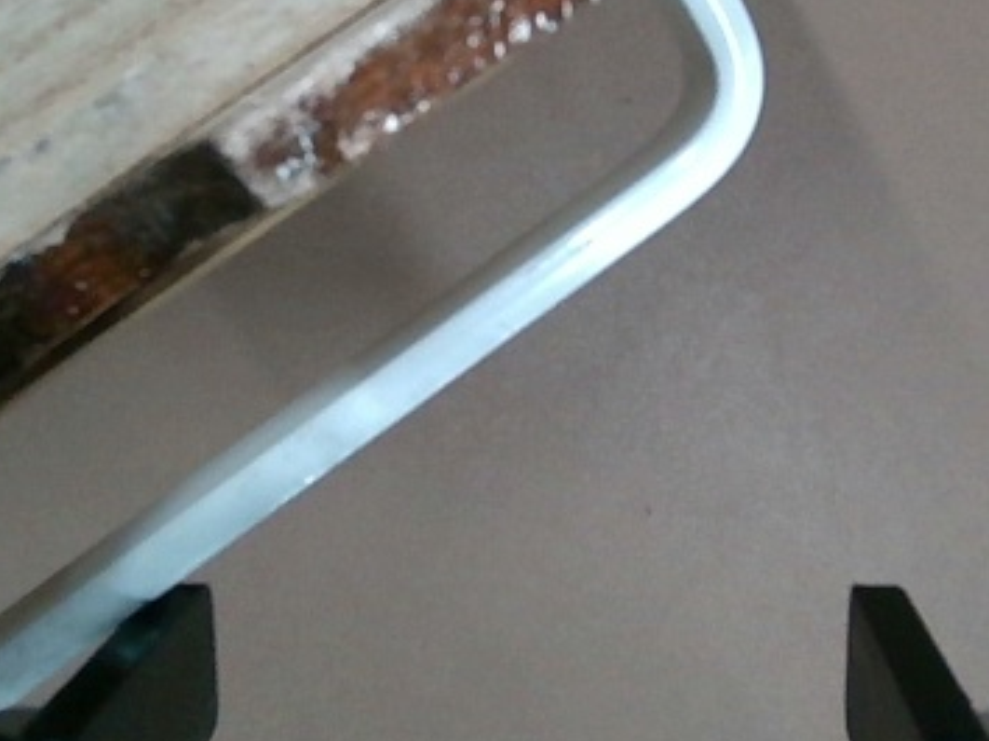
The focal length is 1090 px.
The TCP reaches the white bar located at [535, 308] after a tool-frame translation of 0.2 cm to the right, 5.4 cm up and 1.8 cm back.
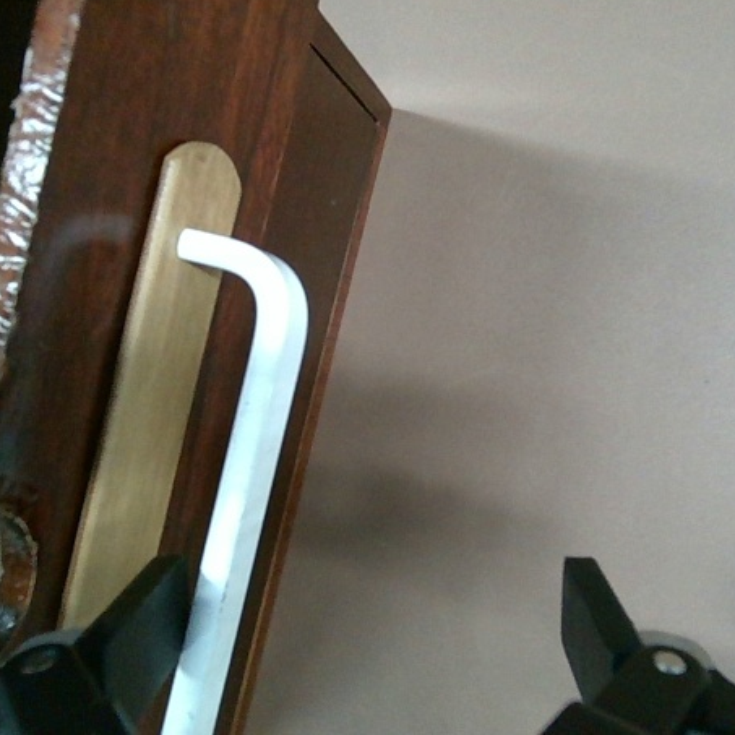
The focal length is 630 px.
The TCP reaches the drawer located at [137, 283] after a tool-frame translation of 5.1 cm to the left, 8.0 cm up and 2.1 cm back.
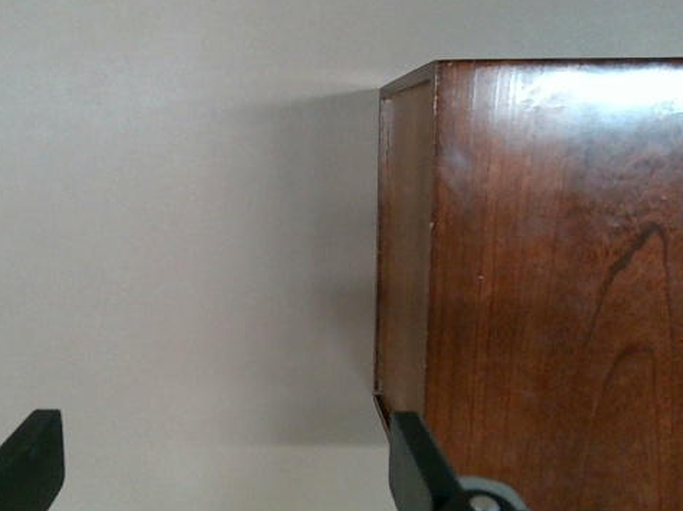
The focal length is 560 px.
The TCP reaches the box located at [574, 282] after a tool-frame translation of 23.4 cm to the right, 0.4 cm up and 23.5 cm forward.
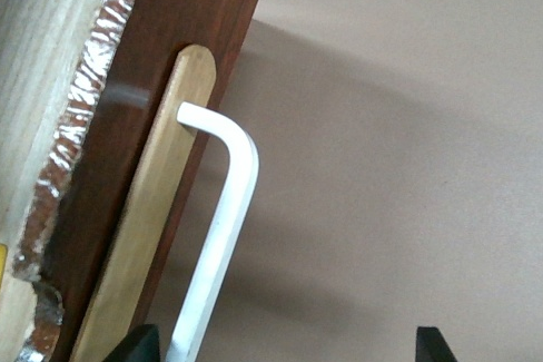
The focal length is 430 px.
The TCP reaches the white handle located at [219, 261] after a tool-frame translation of 2.2 cm to the left, 3.9 cm up and 1.8 cm back.
